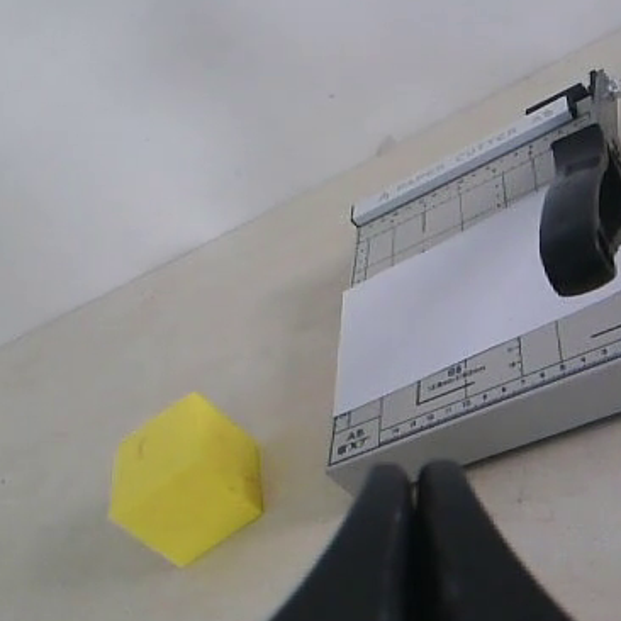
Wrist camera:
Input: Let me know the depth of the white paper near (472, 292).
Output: 45.4 cm.
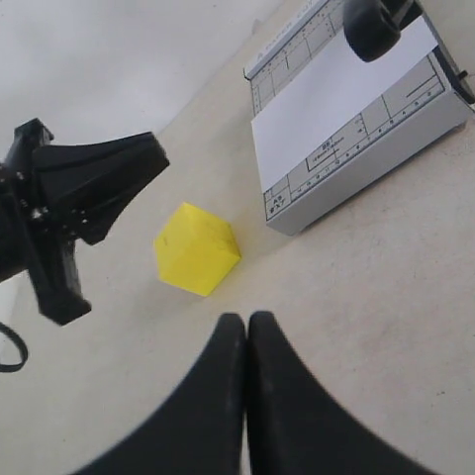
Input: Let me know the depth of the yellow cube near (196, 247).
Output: 46.9 cm.
